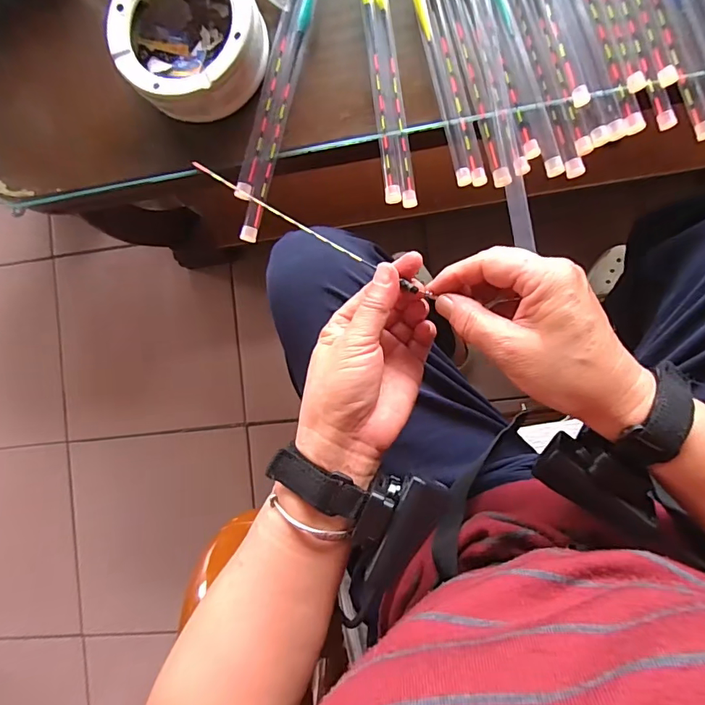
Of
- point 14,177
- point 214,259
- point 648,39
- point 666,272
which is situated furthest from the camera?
point 214,259

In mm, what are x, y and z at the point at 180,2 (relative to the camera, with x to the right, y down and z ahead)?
(-172, -353, 448)

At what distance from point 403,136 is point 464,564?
0.373 meters

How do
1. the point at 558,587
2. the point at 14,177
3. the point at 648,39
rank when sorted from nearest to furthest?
the point at 558,587 < the point at 648,39 < the point at 14,177

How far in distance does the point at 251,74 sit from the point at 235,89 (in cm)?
2.3

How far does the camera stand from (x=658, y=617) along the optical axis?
0.188m

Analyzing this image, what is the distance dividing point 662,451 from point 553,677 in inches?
5.23

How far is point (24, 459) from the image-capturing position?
4.159ft

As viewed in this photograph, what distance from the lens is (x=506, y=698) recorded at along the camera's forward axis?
0.176 meters

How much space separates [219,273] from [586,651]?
2.887 feet

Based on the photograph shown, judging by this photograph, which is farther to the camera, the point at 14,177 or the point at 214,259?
the point at 214,259

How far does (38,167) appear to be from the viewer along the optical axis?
1.679 ft

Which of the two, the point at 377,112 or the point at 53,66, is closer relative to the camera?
the point at 377,112

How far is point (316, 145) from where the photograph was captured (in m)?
0.446

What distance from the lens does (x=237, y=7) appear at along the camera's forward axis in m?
0.409

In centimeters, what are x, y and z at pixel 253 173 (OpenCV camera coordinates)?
(-9.9, -18.0, 45.0)

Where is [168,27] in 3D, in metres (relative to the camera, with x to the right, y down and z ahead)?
(-0.186, -0.330, 0.453)

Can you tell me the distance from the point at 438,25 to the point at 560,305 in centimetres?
33.4

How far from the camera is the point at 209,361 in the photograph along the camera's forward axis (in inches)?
39.22

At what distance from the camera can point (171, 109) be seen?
1.416 feet

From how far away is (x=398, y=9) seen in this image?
44.7 centimetres

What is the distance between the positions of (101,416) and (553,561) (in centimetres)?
103.7

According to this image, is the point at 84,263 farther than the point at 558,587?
Yes
